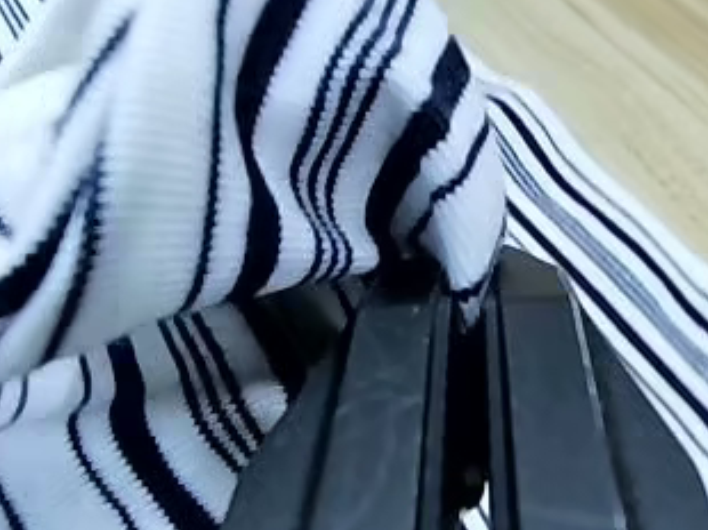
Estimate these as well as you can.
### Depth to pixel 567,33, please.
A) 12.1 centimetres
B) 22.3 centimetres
B

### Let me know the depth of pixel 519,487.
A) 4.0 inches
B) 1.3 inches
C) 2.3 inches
C

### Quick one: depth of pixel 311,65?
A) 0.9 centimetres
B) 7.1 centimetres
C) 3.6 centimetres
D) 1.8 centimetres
B

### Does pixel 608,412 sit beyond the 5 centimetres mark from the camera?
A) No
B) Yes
B

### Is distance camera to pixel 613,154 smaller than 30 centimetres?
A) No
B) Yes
B

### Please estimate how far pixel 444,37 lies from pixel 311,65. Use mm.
15 millimetres

